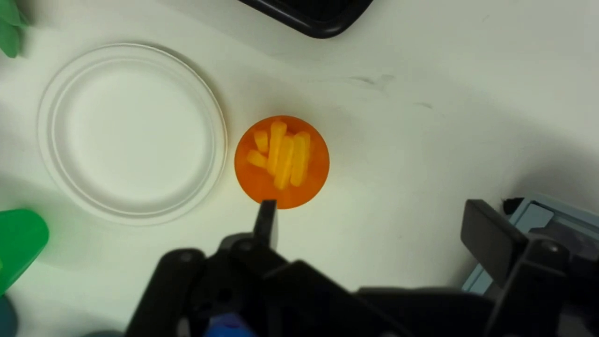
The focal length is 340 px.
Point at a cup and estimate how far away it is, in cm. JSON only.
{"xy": [254, 179], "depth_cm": 30.0}
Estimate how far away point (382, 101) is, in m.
0.357
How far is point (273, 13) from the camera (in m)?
0.309
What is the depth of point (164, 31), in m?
0.329
